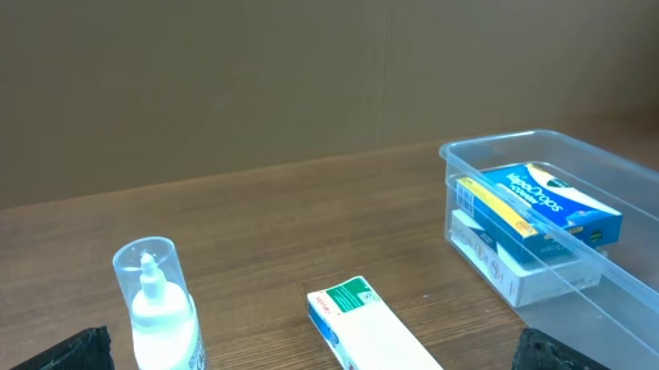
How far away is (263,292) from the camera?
381 millimetres

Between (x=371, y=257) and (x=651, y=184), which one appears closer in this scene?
(x=651, y=184)

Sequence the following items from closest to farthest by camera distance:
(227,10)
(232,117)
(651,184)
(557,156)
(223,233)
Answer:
1. (651,184)
2. (557,156)
3. (223,233)
4. (227,10)
5. (232,117)

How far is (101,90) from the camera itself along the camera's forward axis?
52.3 centimetres

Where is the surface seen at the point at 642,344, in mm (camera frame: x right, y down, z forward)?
(186, 95, 249)

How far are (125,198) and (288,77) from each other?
28.3cm

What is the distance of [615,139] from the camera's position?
0.686m

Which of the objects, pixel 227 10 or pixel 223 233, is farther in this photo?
pixel 227 10

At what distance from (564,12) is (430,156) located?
0.315m

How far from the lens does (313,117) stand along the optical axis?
62.3 centimetres

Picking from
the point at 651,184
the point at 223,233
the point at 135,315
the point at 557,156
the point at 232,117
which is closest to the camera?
the point at 135,315

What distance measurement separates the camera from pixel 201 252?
17.40 inches

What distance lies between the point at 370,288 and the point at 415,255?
0.105 metres

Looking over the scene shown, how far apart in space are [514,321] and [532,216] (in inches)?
3.78

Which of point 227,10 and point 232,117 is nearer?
point 227,10

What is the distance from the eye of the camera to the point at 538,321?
329 mm

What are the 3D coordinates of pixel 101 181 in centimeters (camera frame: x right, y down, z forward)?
(-32.0, -0.5, 57.1)

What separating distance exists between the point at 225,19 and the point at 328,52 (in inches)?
5.68

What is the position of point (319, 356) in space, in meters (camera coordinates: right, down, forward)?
(-0.007, 0.130, 0.311)

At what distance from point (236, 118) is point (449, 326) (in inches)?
15.79

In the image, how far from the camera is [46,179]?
1.800ft

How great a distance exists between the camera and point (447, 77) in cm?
66.1

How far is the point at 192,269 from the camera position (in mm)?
417
